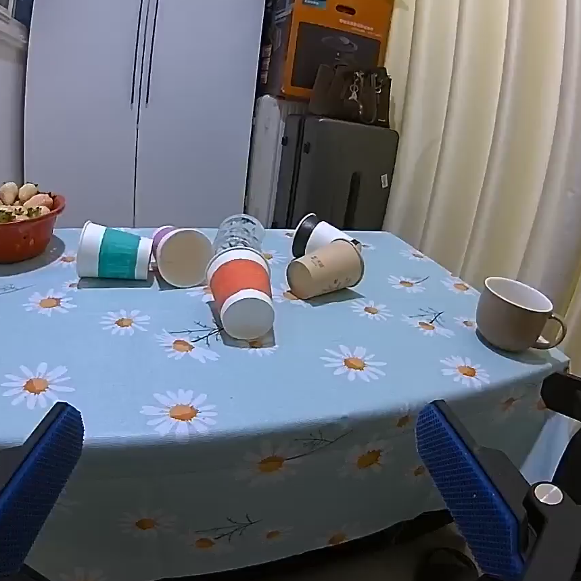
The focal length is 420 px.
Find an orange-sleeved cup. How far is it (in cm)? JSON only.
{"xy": [237, 275], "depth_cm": 44.3}
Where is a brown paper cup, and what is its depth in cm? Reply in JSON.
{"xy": [331, 269], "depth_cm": 52.5}
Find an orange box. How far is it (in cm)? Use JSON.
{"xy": [327, 19], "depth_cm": 136.9}
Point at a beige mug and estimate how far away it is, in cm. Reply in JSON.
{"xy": [515, 312], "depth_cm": 42.6}
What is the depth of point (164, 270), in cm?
51.4
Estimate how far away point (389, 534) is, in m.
0.578
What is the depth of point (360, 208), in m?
1.519
